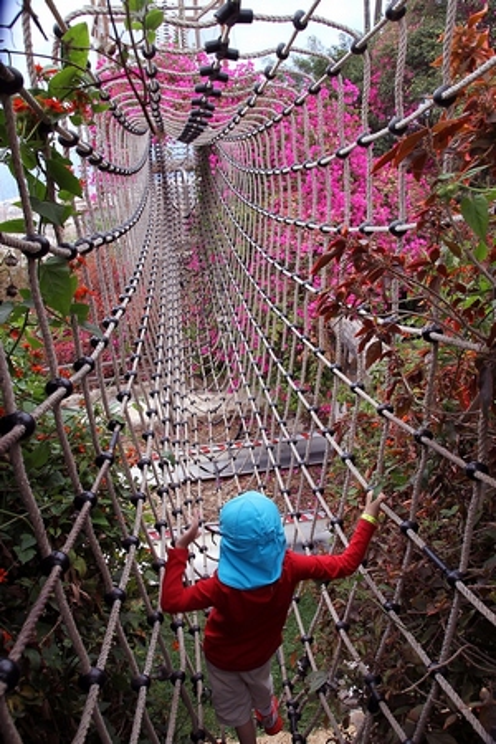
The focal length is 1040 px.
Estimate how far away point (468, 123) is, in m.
2.372
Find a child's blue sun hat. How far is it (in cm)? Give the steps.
Position in the image: (250, 541)
Opposite edges: (248, 587), (253, 491)
Apparent size = sqrt((253 - 248)**2 + (587 - 491)**2) = 96 px
Actual size ~ 27.3 cm
Distance = focal length * actual size / apparent size = 1040 * 27.3 / 96 = 295.8 cm
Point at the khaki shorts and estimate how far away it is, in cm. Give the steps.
Position in the image: (240, 693)
Opposite edges: (212, 701), (271, 682)
Apparent size = sqrt((271 - 212)**2 + (701 - 682)**2) = 62 px
Actual size ~ 19.8 cm
Distance = focal length * actual size / apparent size = 1040 * 19.8 / 62 = 332.1 cm
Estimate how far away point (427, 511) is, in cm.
306.2
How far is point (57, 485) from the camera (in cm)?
288.6
